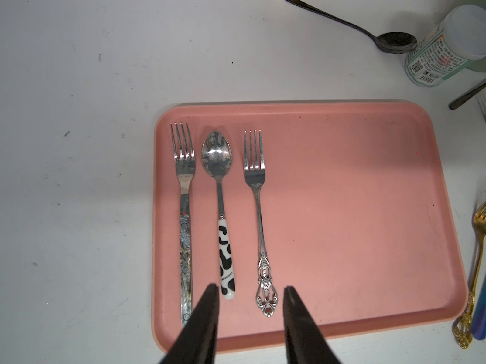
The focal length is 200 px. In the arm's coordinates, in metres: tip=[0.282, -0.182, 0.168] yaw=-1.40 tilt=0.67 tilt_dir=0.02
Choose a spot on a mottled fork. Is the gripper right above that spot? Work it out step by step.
Mottled fork: pixel (185, 246)
Spot straight below the gripper: (238, 247)
Gap right in the picture ≈ -0.061 m
Gap up in the picture ≈ 0.004 m
Picture right, in the arm's axes = (cos(yaw), sin(yaw)) = (cos(-1.40), sin(-1.40)) = (0.170, -0.985)
Picture up, in the arm's axes = (-sin(yaw), cos(yaw)) = (0.985, 0.170)
Move = gap right × picture right + gap up × picture up = -0.061 × (0.170, -0.985) + 0.004 × (0.985, 0.170) = (-0.006, 0.061) m
New position = tip + move = (0.282, -0.182) + (-0.006, 0.061) = (0.276, -0.121) m
Length of the move = √((-0.006)² + 0.061²) = 0.061 m
Lined up (within 0.02 m)? 0.061 ≥ 0.02, so no
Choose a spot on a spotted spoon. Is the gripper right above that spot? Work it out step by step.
Spotted spoon: pixel (217, 156)
Spot straight below the gripper: (238, 247)
Gap right in the picture ≈ -0.026 m
Gap up in the picture ≈ 0.102 m
Picture right, in the arm's axes = (cos(yaw), sin(yaw)) = (cos(-1.40), sin(-1.40)) = (0.170, -0.985)
Picture up, in the arm's axes = (-sin(yaw), cos(yaw)) = (0.985, 0.170)
Move = gap right × picture right + gap up × picture up = -0.026 × (0.170, -0.985) + 0.102 × (0.985, 0.170) = (0.096, 0.043) m
New position = tip + move = (0.282, -0.182) + (0.096, 0.043) = (0.378, -0.139) m
Length of the move = √(0.096² + 0.043²) = 0.105 m
Lined up (within 0.02 m)? 0.105 ≥ 0.02, so no
